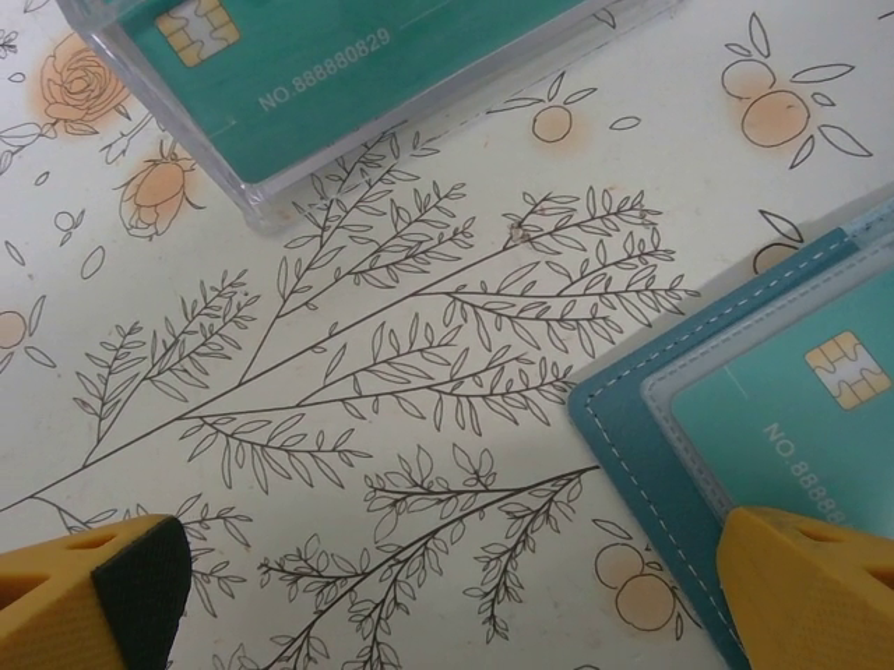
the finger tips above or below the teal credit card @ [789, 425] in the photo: Below
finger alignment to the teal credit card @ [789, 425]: Right by 57 millimetres; up by 18 millimetres
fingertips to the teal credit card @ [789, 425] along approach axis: 8 millimetres
